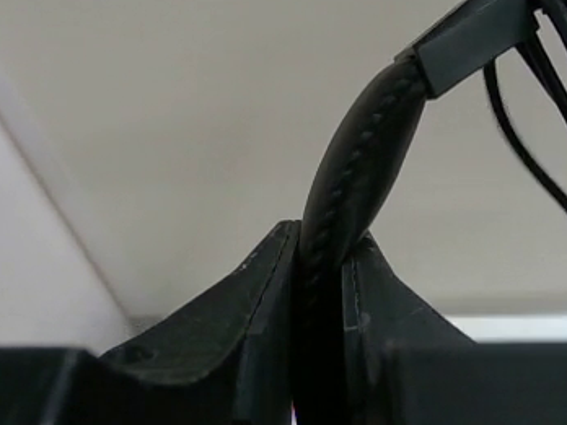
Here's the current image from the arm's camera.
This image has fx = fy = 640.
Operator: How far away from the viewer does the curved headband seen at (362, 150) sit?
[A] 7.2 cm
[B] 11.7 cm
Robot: [B]
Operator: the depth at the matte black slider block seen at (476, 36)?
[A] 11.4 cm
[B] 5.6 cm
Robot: [A]
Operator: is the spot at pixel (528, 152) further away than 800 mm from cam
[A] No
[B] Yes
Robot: [A]
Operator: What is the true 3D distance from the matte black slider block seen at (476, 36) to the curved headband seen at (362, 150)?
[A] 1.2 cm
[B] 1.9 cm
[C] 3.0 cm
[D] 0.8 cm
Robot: [C]
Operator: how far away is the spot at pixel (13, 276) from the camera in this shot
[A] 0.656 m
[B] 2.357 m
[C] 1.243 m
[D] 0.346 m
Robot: [A]
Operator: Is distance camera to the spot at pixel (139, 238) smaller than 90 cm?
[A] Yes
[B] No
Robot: [A]
